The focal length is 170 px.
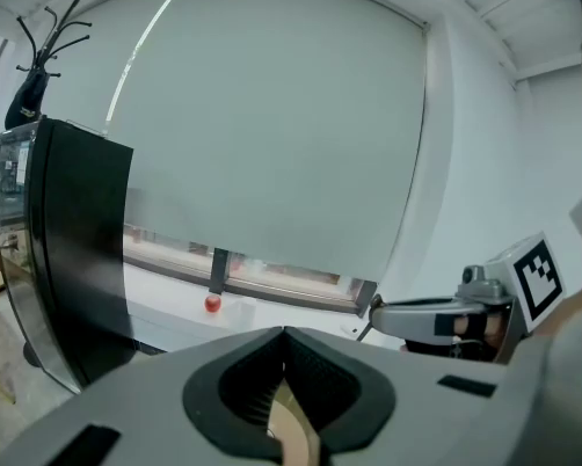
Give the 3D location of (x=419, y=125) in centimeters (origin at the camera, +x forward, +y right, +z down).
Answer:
(83.4, 76.9, -64.9)

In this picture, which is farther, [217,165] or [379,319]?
[217,165]

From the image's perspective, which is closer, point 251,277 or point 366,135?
point 366,135

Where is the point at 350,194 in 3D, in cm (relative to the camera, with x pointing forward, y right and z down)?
(86.0, 30.3, -19.9)

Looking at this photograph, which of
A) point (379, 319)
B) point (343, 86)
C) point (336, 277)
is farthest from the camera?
point (336, 277)

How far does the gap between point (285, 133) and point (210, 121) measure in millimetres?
374

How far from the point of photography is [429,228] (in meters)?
0.754

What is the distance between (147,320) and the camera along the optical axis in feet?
2.150

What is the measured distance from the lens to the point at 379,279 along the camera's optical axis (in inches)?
38.12

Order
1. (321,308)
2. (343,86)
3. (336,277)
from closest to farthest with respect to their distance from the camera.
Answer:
(343,86)
(321,308)
(336,277)

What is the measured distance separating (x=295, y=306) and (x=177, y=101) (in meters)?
1.329

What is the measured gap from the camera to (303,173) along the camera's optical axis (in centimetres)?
81.7

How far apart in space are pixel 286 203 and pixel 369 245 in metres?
0.503

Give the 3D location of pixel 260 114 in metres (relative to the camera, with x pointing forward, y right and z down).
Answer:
(0.747, -0.143, -0.573)

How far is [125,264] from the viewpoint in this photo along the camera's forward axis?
86.7cm

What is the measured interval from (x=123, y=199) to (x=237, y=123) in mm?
606

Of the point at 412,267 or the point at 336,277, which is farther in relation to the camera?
the point at 336,277

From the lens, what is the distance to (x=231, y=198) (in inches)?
31.54

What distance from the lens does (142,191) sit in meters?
0.740

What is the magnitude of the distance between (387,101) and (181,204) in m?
1.244

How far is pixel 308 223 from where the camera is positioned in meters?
0.861

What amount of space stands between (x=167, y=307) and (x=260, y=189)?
0.729m

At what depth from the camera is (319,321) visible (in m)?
0.928
